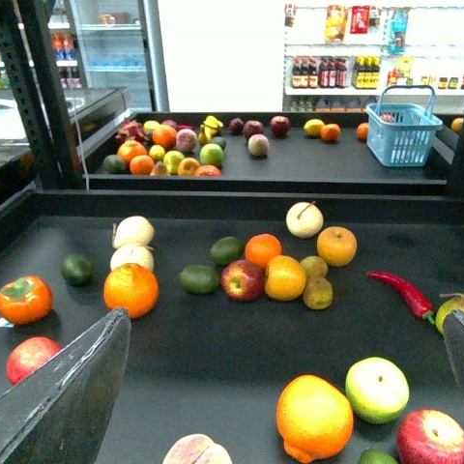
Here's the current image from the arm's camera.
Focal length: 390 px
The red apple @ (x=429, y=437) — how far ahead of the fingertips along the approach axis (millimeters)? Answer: 192 millimeters forward.
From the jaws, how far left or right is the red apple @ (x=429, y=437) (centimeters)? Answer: About 19.7 centimeters right, I think.
